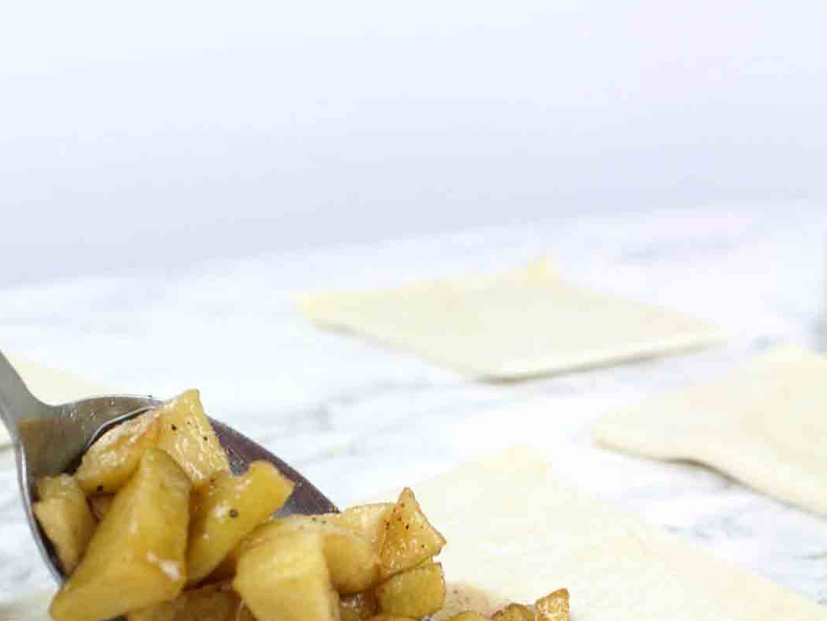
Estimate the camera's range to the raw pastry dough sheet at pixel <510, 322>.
721 mm
